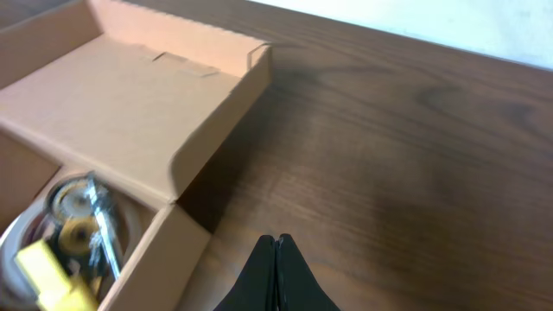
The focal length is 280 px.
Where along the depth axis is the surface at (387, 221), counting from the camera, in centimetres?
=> 25.4 centimetres
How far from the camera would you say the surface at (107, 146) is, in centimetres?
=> 19.6 centimetres
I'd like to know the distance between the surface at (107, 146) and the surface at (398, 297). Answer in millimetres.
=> 252 millimetres
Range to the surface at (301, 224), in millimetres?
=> 258 millimetres
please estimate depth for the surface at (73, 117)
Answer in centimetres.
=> 21.0 centimetres
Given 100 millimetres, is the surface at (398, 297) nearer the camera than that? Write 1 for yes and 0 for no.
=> 0
